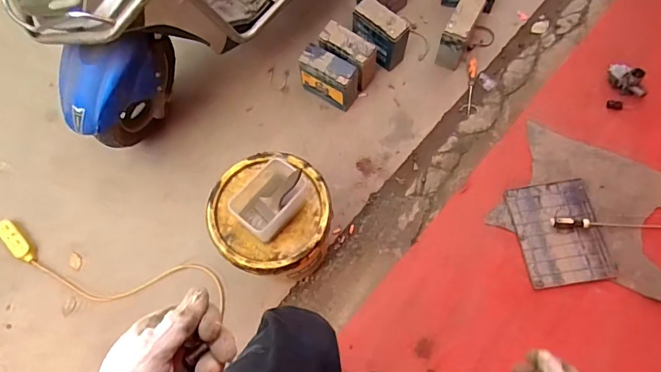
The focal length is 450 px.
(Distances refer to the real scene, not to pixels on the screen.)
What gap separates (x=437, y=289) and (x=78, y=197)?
1.159 metres

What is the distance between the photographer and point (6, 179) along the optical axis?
4.801ft

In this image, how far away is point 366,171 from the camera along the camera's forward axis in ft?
4.749

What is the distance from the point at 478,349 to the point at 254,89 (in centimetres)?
107.7

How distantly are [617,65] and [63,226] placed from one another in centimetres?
186.7

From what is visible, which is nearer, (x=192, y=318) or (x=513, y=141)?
(x=192, y=318)

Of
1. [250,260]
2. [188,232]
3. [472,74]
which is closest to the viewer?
[250,260]

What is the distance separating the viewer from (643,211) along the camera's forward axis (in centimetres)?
130.4

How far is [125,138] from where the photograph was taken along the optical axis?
4.398ft

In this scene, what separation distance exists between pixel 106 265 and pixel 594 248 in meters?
1.459

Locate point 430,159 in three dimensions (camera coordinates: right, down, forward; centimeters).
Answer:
(32.4, -8.7, 144.9)

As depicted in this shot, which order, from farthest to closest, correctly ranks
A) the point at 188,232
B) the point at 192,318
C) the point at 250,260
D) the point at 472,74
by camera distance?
the point at 472,74 > the point at 188,232 > the point at 250,260 > the point at 192,318

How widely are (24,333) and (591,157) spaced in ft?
5.999

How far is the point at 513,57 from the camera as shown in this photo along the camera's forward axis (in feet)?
5.275

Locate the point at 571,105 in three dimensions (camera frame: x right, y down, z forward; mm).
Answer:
(848, -284, 1567)

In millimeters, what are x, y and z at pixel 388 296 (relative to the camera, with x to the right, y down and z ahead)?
(167, 316, 1275)

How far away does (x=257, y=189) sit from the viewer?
3.386 ft

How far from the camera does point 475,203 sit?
4.462ft

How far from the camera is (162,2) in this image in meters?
0.971

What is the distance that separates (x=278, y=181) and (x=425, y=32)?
91.0cm

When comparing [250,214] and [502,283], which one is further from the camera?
[502,283]

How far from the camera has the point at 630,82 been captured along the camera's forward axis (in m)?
1.446
